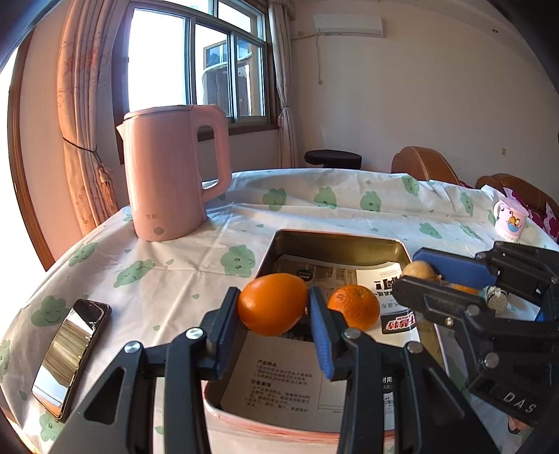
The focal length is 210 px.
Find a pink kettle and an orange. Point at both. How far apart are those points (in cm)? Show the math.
Pink kettle: at (160, 137), depth ~ 25.4 cm
Orange: at (272, 303), depth ~ 9.9 cm
Difference across the image ~ 24.2 cm
Depth difference = 25.4 - 9.9 = 15.5 cm
Straight-line distance = sqrt(difference across the image**2 + depth difference**2) = sqrt(24.2**2 + 15.5**2) = 28.7 cm
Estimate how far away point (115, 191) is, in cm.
68.2
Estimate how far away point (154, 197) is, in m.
0.290
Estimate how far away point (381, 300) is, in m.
0.195
